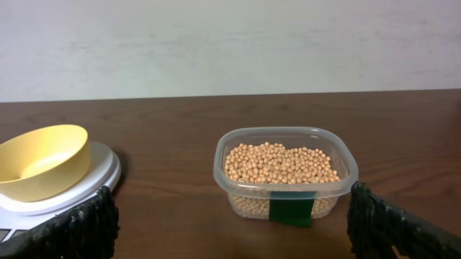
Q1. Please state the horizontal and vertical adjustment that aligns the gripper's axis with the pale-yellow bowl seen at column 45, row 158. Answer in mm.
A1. 265 to the left; 108 down

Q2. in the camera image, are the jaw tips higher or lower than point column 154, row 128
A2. lower

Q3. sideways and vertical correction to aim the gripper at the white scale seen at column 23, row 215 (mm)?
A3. 242 to the left; 136 down

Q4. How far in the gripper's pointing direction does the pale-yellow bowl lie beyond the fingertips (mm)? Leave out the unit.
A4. 212

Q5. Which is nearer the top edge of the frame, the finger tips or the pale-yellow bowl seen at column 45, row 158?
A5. the pale-yellow bowl seen at column 45, row 158

